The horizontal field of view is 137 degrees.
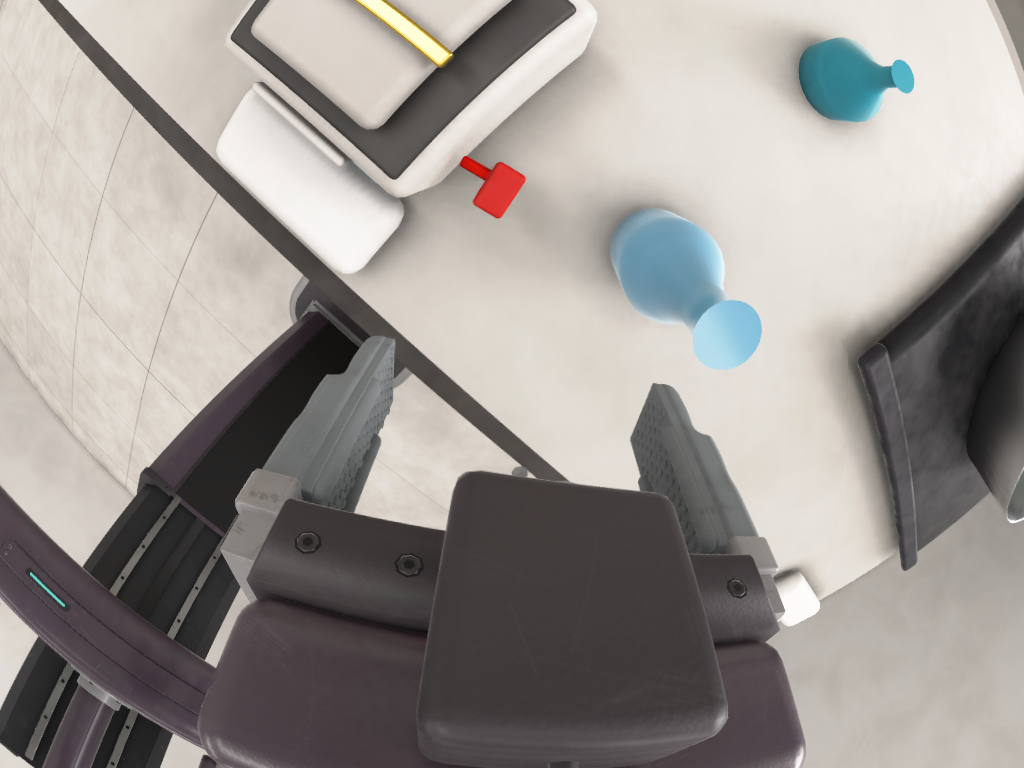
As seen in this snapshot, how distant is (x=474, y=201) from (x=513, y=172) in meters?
0.030

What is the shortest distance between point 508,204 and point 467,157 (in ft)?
0.130

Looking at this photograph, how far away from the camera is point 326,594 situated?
0.056m

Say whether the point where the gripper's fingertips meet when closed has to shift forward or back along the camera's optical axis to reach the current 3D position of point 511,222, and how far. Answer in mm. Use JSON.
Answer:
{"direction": "forward", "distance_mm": 156}

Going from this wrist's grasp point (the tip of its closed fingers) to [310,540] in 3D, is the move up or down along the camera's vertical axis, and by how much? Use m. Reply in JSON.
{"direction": "down", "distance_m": 0.023}

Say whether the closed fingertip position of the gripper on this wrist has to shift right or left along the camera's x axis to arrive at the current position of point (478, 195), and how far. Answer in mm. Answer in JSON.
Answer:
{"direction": "left", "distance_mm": 24}

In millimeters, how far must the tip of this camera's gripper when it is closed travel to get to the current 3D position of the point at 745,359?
114

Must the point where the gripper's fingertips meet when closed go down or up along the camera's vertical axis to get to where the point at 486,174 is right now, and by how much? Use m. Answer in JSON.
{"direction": "up", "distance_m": 0.131}

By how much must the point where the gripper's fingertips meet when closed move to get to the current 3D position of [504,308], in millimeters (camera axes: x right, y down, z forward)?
(-9, -66, 194)

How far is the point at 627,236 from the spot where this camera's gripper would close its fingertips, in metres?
0.169

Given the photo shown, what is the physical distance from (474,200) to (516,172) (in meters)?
0.031

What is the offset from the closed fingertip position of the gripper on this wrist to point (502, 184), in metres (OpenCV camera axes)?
(-0.009, -0.123, 0.079)

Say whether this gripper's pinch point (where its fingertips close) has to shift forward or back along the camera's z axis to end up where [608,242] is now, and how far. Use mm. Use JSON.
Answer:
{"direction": "forward", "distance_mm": 158}

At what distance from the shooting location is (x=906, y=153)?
23.0 centimetres

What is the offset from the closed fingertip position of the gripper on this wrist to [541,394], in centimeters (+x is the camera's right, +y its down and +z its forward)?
(2.4, 0.7, 23.6)

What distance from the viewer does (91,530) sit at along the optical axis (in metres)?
1.722

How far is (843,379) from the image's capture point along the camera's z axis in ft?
1.172

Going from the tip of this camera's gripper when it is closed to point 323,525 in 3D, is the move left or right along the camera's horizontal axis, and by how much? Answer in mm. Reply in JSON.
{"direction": "left", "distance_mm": 36}

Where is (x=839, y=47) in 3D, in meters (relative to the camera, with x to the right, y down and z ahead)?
(0.238, -0.245, 0.175)

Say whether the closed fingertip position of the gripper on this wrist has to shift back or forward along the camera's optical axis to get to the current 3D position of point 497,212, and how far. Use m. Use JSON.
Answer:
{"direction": "forward", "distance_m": 0.089}
